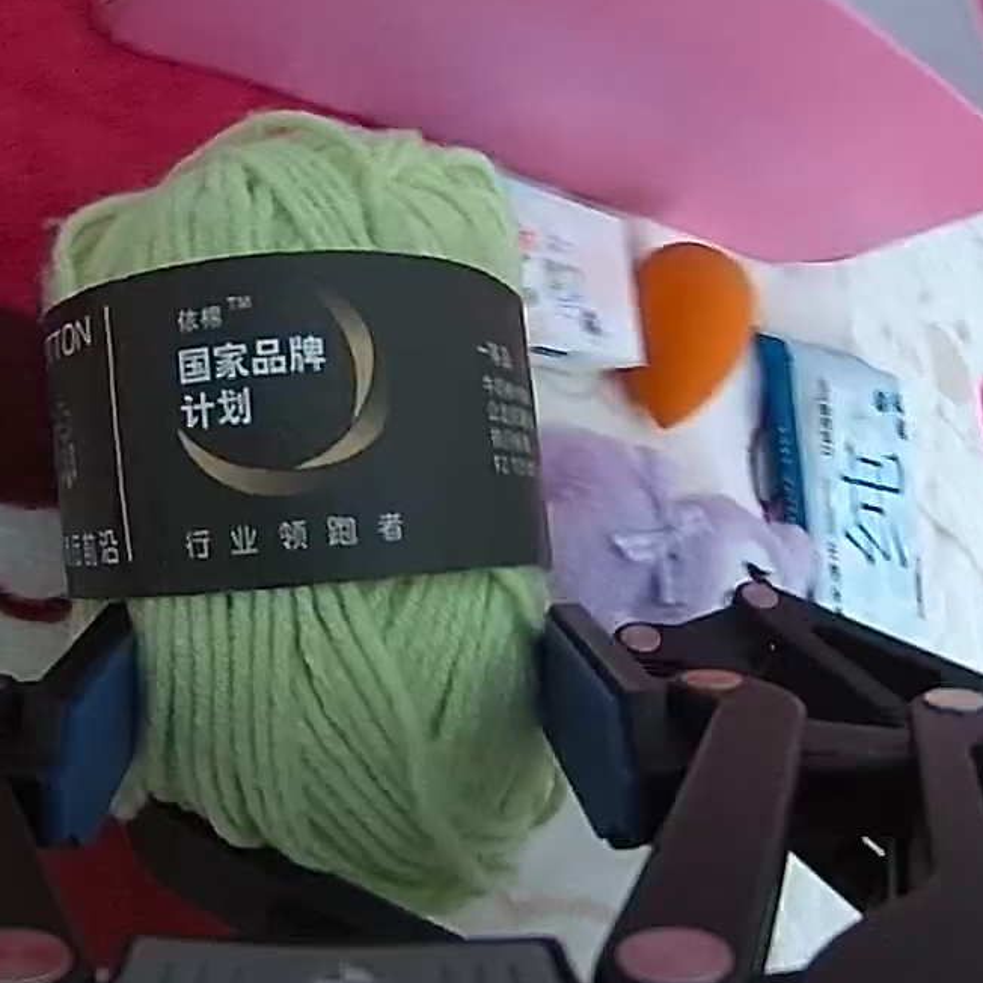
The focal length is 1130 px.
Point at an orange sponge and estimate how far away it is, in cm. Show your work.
Location: (689, 293)
Endpoints: (679, 422), (702, 244)
Size in the image = sqrt((702 - 679)^2 + (422 - 244)^2) = 179 px
Real size: about 5.1 cm
Distance from the camera = focal length * real size / size in the image = 1130 * 5.1 / 179 = 32.2 cm
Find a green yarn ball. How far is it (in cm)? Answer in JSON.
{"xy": [355, 728], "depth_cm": 13.0}
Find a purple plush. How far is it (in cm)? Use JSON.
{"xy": [640, 552], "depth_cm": 25.5}
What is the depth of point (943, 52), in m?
0.349
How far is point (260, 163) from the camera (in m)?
0.149
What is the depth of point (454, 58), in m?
0.247
